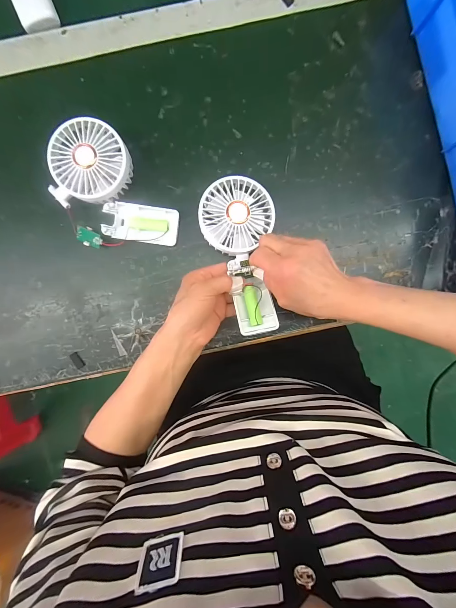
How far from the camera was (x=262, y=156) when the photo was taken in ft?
1.113

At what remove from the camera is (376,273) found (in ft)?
1.151

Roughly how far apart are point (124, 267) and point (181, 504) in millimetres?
266

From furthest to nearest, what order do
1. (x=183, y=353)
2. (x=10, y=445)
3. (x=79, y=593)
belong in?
(x=10, y=445), (x=183, y=353), (x=79, y=593)

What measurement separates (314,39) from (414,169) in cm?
21.0

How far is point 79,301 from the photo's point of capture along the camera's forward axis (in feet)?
1.142

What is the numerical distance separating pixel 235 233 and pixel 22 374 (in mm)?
342

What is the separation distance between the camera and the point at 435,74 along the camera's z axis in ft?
1.043

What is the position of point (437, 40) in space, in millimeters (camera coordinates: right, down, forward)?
(240, -302, 300)

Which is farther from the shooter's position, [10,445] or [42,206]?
[10,445]

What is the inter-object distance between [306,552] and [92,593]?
0.130 m

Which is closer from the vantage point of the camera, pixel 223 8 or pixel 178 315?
pixel 178 315

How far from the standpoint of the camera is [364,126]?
1.112 ft

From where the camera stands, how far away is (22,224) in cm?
34.1

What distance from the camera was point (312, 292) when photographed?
247 mm

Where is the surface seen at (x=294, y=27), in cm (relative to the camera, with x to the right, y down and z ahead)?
(8.4, -34.8, 33.0)

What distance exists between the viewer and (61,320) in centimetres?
34.9

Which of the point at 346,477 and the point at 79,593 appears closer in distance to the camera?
the point at 79,593

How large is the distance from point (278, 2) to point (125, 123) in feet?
0.799

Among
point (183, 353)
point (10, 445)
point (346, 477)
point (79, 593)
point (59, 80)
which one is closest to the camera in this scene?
point (79, 593)

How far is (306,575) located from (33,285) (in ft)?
1.318

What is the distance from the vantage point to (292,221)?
0.344 metres

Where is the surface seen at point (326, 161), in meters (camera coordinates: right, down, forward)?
(0.128, -0.185, 0.342)
